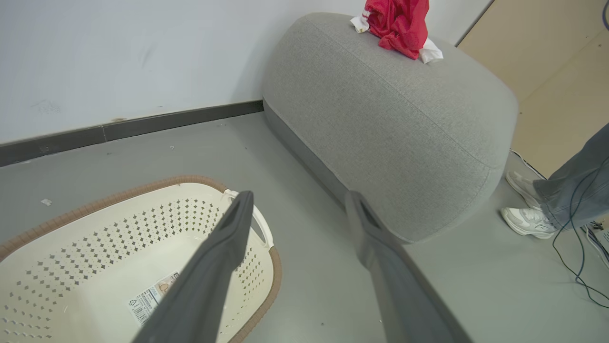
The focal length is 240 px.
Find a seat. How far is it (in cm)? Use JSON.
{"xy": [390, 124], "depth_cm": 42.0}
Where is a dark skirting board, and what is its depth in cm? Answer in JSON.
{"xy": [142, 126], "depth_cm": 52.8}
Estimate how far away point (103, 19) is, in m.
0.343
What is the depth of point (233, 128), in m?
0.667
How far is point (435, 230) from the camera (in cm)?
45.0
